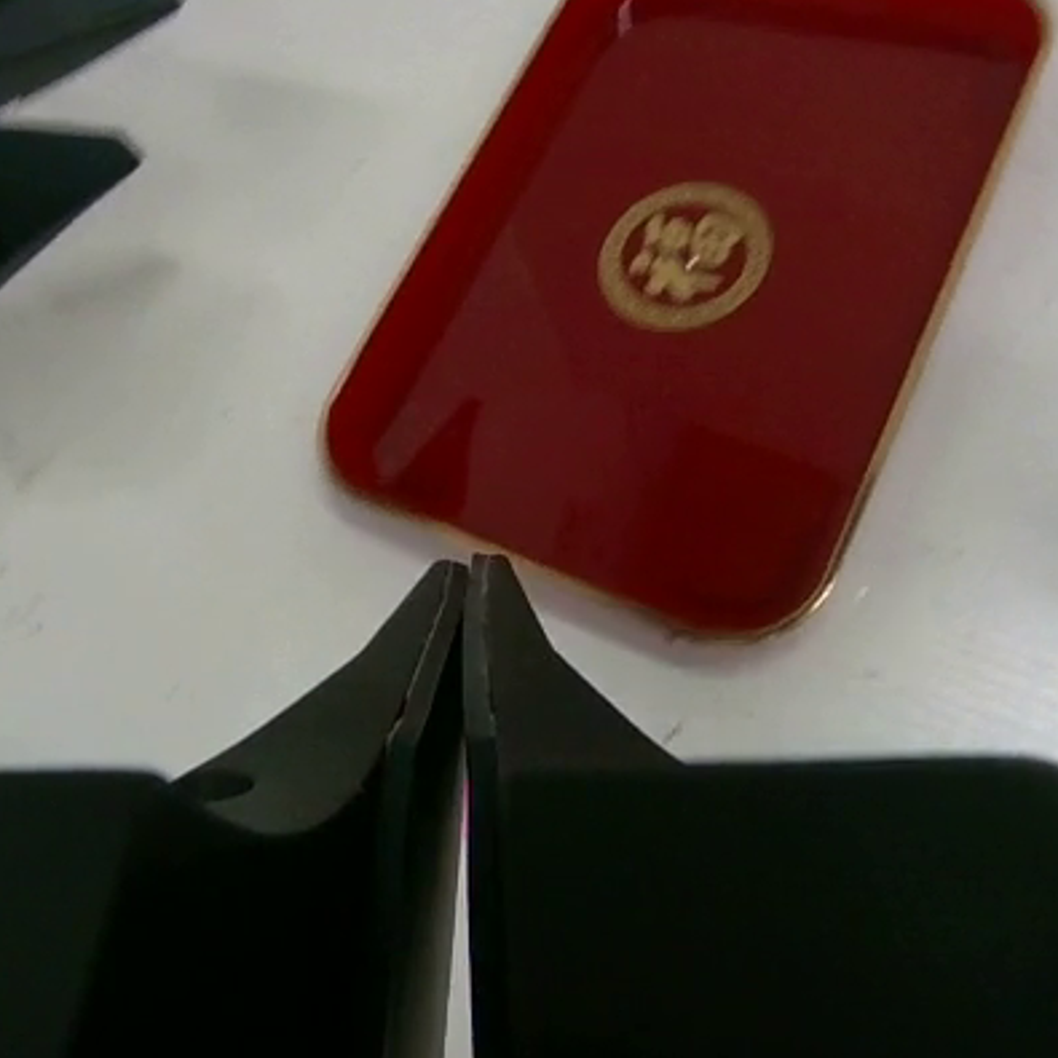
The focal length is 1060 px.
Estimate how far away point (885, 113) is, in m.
0.347
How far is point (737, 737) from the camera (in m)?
0.279
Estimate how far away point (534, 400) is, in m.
0.342
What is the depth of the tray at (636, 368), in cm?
35.9
